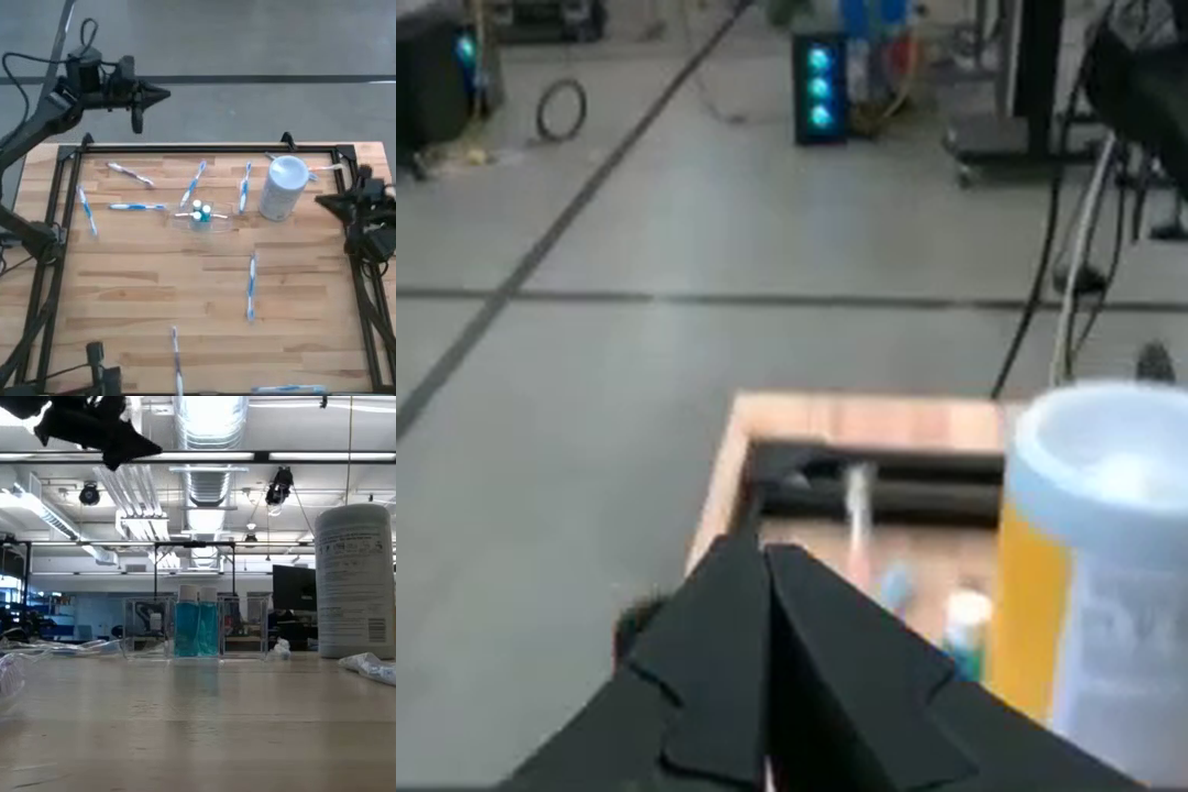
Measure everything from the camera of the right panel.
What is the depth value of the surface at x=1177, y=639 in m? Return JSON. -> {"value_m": 0.426}
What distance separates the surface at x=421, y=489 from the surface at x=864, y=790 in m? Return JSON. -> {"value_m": 2.329}
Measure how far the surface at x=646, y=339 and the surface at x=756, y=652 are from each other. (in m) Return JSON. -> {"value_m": 2.803}
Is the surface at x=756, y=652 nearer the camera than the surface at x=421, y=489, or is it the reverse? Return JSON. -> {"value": "surface at x=756, y=652"}
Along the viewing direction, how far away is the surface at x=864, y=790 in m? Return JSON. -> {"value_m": 0.068}
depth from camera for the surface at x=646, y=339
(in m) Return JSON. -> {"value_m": 2.844}
